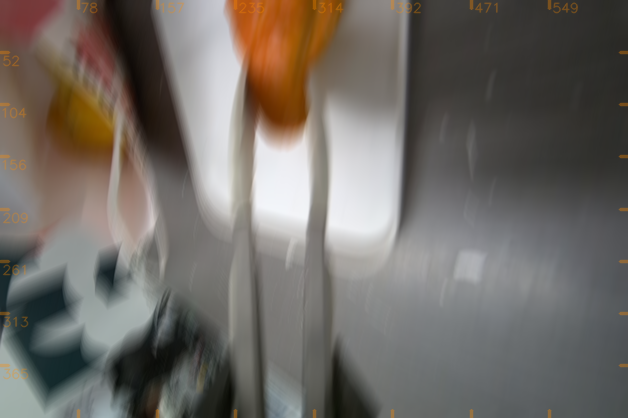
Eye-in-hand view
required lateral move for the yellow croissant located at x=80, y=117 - Left
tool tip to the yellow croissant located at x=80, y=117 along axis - 26.8 centimetres
